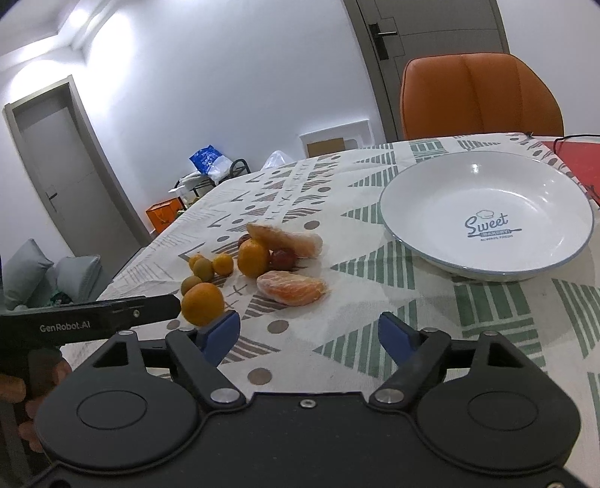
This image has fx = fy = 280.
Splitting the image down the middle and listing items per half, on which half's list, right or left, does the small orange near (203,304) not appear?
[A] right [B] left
[A] right
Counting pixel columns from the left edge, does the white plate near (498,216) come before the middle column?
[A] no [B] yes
[A] no
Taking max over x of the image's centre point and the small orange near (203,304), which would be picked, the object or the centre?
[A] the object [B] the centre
[B] the centre
